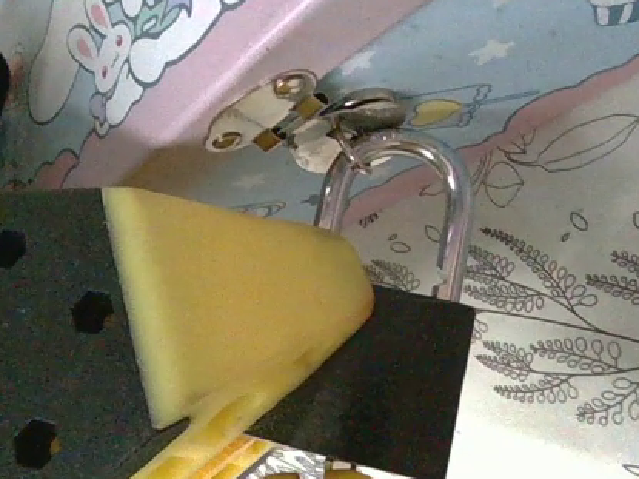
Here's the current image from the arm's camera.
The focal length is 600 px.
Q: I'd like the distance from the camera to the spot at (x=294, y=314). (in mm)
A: around 80 mm
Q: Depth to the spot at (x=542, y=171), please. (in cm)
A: around 12.8 cm
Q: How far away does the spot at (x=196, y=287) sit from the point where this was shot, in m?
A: around 0.072 m
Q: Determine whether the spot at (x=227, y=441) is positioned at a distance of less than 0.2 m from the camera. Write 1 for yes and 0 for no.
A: 1
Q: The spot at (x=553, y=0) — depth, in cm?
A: around 9.1 cm
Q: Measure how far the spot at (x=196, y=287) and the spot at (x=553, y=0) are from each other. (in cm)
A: around 6.7 cm
